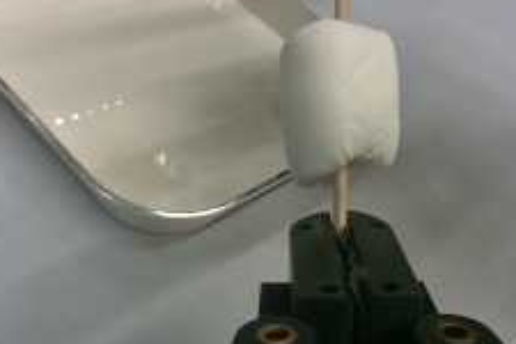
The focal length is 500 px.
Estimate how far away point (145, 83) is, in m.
0.204
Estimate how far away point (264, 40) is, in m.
0.251
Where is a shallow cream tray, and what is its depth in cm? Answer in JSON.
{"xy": [124, 49], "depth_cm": 21.3}
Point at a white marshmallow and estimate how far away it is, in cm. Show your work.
Pixel: (338, 76)
Edges: (339, 21), (339, 166)
Size in the image = 166 − 21 = 145 px
Actual size ≈ 2.8 cm
Depth = focal length × actual size / size in the image = 500 × 2.8 / 145 = 9.7 cm
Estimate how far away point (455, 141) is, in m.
0.256
